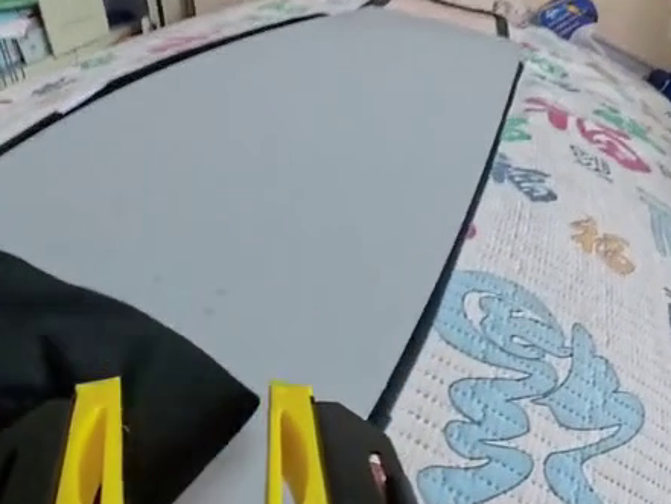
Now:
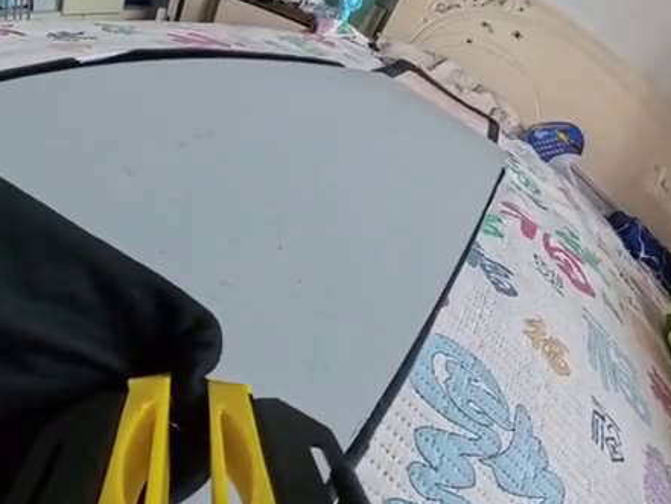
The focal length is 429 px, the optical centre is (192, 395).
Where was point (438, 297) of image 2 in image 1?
[460, 228]
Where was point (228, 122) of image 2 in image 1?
[210, 122]
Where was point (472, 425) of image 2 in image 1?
[519, 363]
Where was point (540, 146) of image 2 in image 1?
[556, 26]
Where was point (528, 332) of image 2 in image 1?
[577, 237]
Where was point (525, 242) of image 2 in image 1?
[558, 136]
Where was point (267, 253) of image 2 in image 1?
[261, 246]
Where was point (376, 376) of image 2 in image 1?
[393, 341]
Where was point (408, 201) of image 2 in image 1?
[413, 136]
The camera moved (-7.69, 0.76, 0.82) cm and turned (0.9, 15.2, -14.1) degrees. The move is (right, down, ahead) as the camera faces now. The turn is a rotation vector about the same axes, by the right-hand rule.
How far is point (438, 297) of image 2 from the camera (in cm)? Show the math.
Match in image 1: (460, 228)
Lens distortion: too large to triangulate
Estimated depth: about 44.0 cm
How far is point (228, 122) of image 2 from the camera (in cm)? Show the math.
Match in image 1: (210, 122)
Lens distortion: too large to triangulate
Estimated depth: about 54.3 cm
